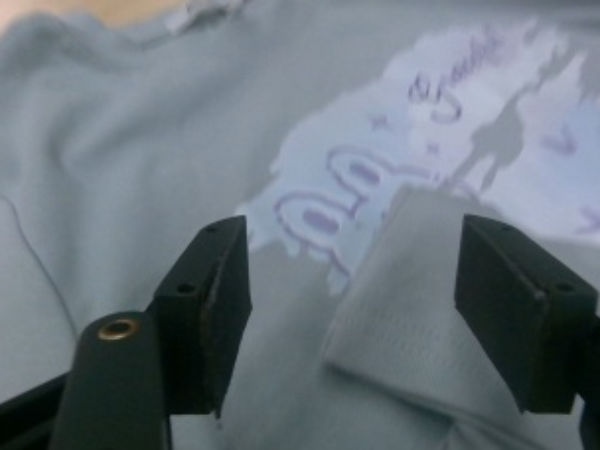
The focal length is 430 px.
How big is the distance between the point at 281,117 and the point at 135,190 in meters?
0.068

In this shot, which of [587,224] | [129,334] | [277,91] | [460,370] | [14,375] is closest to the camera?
[129,334]

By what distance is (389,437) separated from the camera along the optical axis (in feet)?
0.354

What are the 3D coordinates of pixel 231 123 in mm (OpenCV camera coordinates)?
(-29, -43, 180)

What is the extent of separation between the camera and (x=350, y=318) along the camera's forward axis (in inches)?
4.68

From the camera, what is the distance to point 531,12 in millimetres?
231

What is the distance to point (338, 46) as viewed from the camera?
0.214 metres

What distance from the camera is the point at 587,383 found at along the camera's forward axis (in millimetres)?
66

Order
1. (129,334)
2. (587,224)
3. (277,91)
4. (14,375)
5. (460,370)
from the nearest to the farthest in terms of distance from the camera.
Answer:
1. (129,334)
2. (460,370)
3. (14,375)
4. (587,224)
5. (277,91)

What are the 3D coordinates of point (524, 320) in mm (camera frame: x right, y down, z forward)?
(39, 16, 72)

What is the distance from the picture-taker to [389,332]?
116mm

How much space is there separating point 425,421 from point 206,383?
0.066 metres

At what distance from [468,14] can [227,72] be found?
140 mm

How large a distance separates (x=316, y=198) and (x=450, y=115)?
7.6 centimetres

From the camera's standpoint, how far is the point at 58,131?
16.7cm

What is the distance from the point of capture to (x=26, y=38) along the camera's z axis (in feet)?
0.625

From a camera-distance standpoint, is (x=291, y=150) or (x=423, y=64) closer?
(x=291, y=150)

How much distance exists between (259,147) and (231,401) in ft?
0.320

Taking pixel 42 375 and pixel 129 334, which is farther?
pixel 42 375

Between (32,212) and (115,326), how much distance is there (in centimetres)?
9.8

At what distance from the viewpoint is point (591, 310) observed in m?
0.066

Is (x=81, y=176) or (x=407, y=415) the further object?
(x=81, y=176)

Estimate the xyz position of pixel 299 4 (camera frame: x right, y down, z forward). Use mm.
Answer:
(0, -118, 226)
